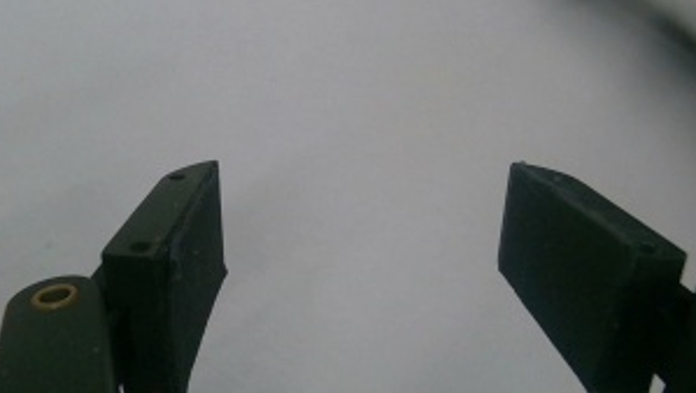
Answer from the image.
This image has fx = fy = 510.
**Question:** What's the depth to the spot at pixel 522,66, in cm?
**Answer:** 29.3 cm

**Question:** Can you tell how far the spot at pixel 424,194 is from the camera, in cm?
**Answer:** 21.7 cm

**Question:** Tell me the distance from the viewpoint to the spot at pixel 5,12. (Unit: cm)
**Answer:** 18.1 cm

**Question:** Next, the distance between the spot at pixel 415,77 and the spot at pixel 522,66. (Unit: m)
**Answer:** 0.078 m

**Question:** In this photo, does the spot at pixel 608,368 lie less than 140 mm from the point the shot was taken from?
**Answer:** yes

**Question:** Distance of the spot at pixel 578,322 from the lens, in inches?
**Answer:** 3.3 in

